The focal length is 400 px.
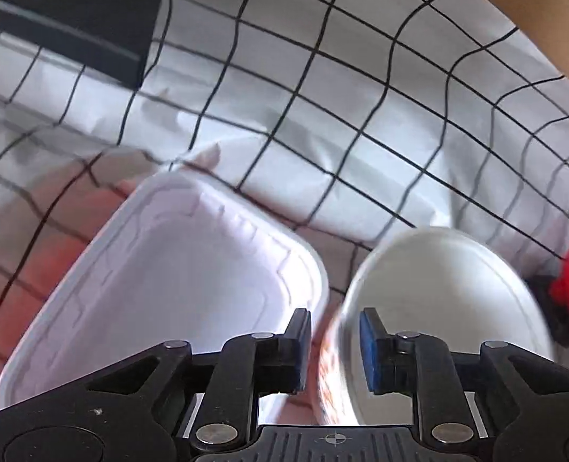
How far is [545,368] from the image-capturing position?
7.2 centimetres

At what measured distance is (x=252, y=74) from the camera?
9.36 inches

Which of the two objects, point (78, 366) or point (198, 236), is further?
point (198, 236)

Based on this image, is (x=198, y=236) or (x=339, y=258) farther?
(x=339, y=258)

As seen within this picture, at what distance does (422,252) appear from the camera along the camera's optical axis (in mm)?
183

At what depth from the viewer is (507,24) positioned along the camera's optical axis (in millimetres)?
189

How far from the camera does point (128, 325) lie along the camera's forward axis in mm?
203

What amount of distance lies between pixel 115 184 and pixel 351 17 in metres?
0.17

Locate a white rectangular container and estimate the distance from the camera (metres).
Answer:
(172, 285), 0.222 metres

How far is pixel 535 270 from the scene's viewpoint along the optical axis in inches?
12.55

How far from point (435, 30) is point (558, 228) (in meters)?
0.22

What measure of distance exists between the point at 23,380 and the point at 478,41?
31.2 cm

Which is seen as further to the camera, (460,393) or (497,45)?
(497,45)

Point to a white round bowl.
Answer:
(440, 307)

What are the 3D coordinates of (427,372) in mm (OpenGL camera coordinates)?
(31, -32, -81)

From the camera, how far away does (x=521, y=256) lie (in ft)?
1.01

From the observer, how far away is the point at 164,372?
3.25 inches

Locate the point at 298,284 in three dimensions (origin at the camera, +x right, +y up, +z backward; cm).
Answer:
(0.8, -3.1, -23.2)

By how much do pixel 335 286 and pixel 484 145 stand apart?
145mm
